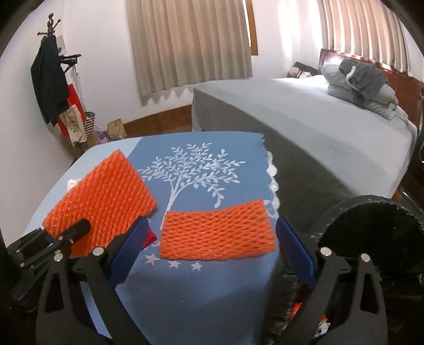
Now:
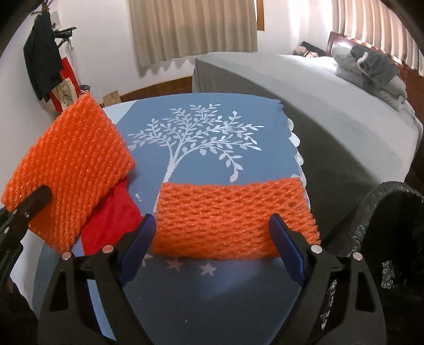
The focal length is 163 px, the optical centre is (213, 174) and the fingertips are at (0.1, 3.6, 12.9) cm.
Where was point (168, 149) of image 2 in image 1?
[170, 183]
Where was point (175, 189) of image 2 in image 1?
[175, 215]
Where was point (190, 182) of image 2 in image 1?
[185, 210]
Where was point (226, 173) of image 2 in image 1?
[212, 202]
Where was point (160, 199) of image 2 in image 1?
[165, 222]
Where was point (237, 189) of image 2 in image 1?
[216, 213]
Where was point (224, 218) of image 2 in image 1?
[207, 233]
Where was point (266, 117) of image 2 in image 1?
[248, 153]
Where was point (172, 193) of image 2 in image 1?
[172, 217]
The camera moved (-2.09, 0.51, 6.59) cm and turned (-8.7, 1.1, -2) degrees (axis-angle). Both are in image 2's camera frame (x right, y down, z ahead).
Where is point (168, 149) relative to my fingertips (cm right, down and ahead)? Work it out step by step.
Same point in image 1: (170, 183)
Lens distortion: small
Without the rotation = (170, 183) rotated by (8.7, -1.1, 2) degrees = (167, 157)
Parallax in y = 157 - 149 = 8 px, too small to triangulate
Estimated depth ≈ 20.7 cm
Right of the camera ≈ -5.9 cm
Down from the camera ≈ -3.3 cm
From the fingertips = (right, down, depth) - fingertips = (-5.9, -3.3, 20.7) - (0.1, 3.6, 12.9) = (-6.0, -6.9, 7.8) cm
Would closing now pinch that exact spot? no
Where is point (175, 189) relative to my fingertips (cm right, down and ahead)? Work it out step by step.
Same point in image 1: (175, 215)
Lens distortion: small
Without the rotation = (175, 215) rotated by (8.7, -1.1, 2) degrees = (172, 188)
Parallax in x = 172 - 175 = -3 px, too small to triangulate
Estimated depth ≈ 14.4 cm
Right of the camera = (x - centre x) × depth / focal length = (175 - 213) × 14.4 / 163 = -3.4 cm
Down from the camera = (y - centre y) × depth / focal length = (189 - 174) × 14.4 / 163 = 1.3 cm
From the fingertips = (right, down, depth) - fingertips = (-3.4, 1.3, 14.4) - (0.1, 3.6, 12.9) = (-3.5, -2.3, 1.5) cm
Would closing now pinch that exact spot? no
